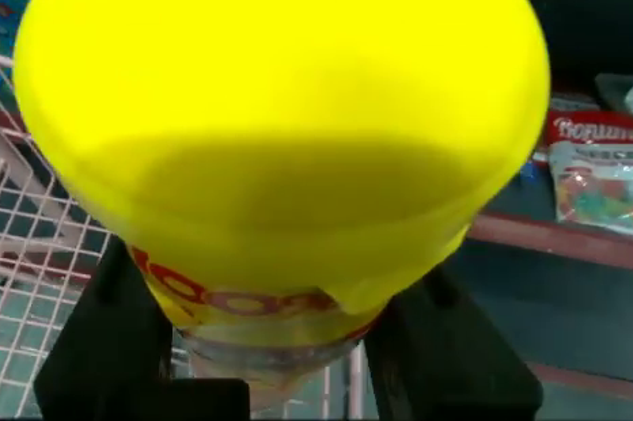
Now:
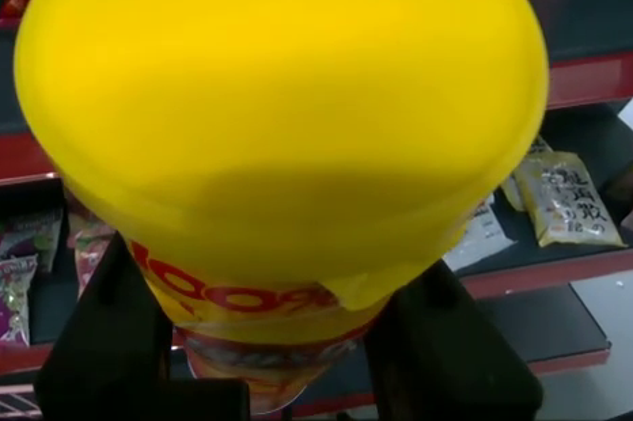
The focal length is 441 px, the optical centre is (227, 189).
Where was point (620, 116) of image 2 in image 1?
out of view
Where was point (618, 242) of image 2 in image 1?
out of view
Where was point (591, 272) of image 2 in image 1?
out of view
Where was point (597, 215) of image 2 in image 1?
out of view
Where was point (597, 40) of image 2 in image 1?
out of view
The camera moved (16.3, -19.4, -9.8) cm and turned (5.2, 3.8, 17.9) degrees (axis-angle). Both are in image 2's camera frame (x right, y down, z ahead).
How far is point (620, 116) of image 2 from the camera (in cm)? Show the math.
Match in image 1: out of view, so can't triangulate
Estimated depth ≈ 86.7 cm
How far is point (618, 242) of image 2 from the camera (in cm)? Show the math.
Match in image 1: out of view, so can't triangulate
Estimated depth ≈ 69.6 cm
